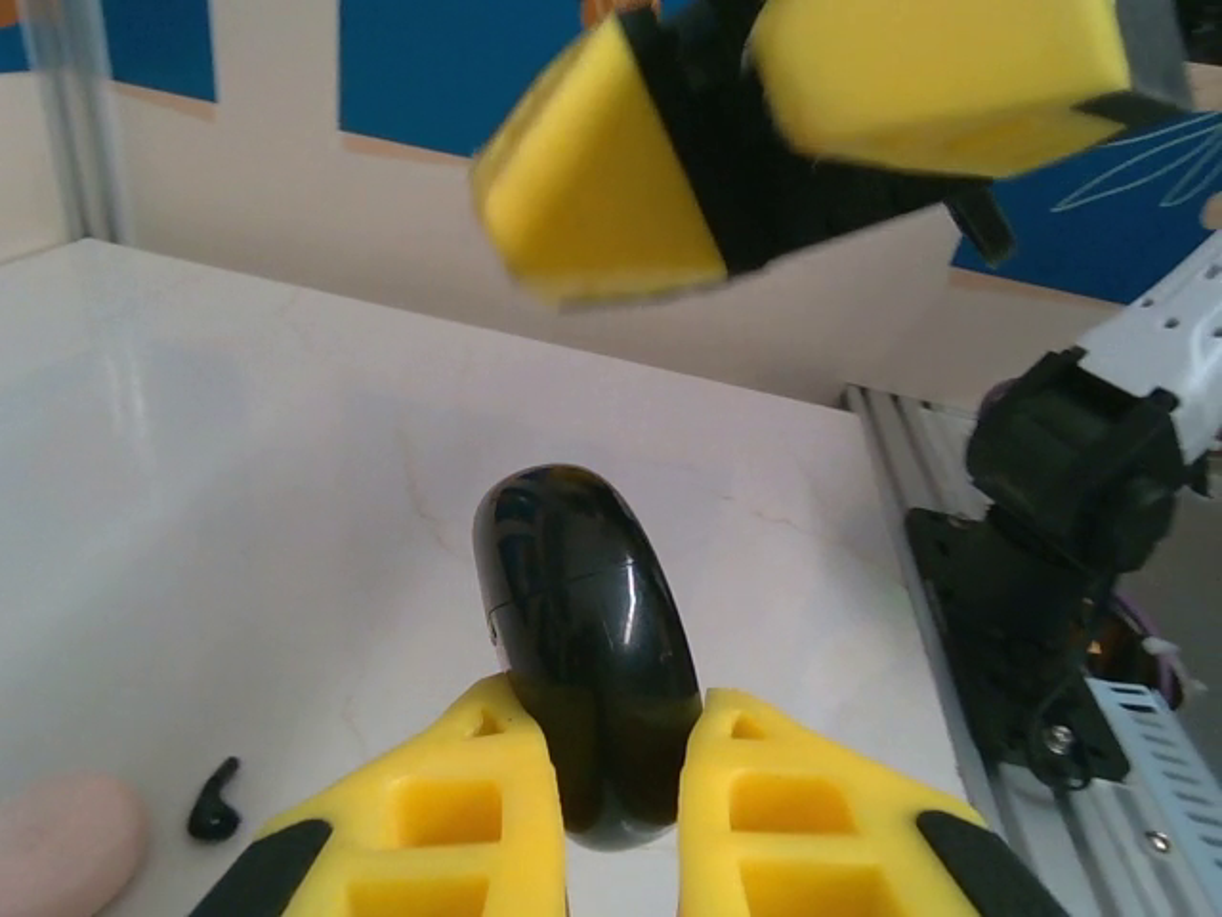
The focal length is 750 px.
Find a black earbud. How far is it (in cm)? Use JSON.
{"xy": [214, 803], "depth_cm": 25.6}
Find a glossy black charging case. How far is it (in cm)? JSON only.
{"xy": [583, 650], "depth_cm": 7.8}
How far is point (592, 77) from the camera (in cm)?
14.1
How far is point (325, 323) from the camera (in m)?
0.611
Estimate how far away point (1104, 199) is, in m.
0.590
